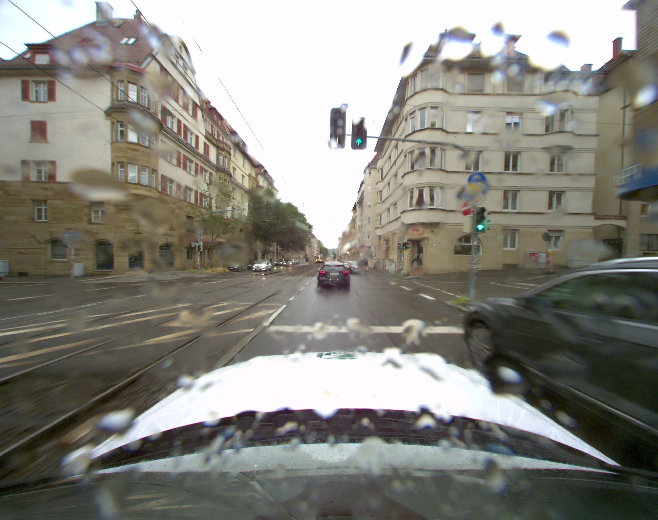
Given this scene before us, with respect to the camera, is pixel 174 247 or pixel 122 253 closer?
pixel 122 253

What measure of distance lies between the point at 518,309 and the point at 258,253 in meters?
54.3

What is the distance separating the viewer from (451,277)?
1739 cm

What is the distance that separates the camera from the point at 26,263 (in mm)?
20586

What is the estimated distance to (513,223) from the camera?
20.5m

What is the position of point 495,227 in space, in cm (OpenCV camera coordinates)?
(1346, -253, 2047)

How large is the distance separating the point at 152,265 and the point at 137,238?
9.04 feet

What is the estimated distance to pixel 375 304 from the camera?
837cm

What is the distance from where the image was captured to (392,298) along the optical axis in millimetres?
9743

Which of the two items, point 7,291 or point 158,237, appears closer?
point 7,291

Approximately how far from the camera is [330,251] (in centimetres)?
1311

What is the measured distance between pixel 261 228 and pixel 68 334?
122 ft

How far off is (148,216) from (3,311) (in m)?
17.4

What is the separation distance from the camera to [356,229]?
6533 centimetres

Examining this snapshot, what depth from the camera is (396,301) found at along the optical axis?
29.4ft

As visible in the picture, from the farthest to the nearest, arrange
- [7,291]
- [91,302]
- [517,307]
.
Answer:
[7,291] > [91,302] > [517,307]

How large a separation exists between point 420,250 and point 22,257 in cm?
3533

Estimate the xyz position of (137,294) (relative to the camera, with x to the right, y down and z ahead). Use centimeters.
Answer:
(-819, 147, 1026)

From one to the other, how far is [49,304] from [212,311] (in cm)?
594

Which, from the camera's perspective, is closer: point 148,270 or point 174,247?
point 148,270

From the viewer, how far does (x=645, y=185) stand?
198 inches

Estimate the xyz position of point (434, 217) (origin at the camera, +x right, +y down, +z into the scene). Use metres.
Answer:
(8.16, -3.29, 19.97)

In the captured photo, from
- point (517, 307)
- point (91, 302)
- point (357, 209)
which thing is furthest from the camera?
point (357, 209)
